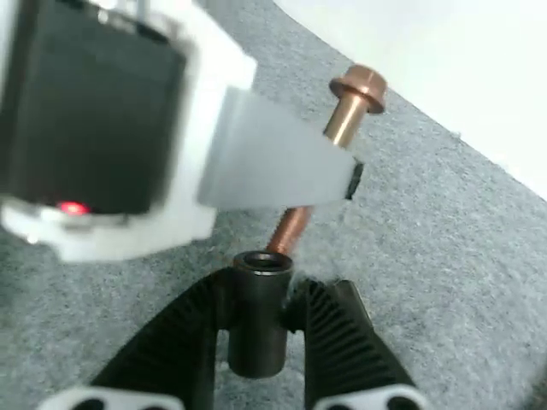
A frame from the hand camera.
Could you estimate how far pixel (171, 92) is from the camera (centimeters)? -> roughly 6.6 cm
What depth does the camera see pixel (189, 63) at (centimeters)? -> roughly 6.8 cm
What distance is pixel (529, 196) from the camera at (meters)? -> roughly 0.418 m
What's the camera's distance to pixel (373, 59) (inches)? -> roughly 21.2 in
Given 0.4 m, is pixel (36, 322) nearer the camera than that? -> yes
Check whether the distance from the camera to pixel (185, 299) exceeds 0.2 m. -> no
